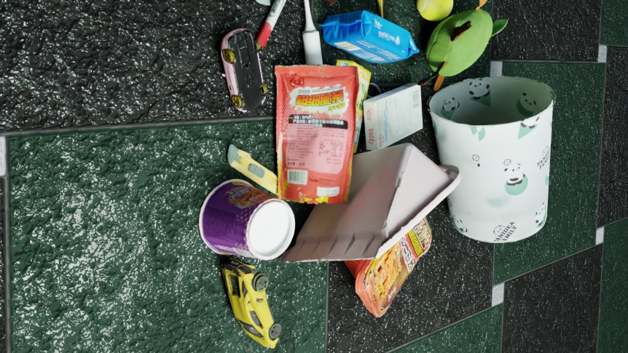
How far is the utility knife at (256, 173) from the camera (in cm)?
100.2
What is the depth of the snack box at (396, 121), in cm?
115.1
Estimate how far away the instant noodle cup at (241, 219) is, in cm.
93.5
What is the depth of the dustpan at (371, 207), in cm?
104.1
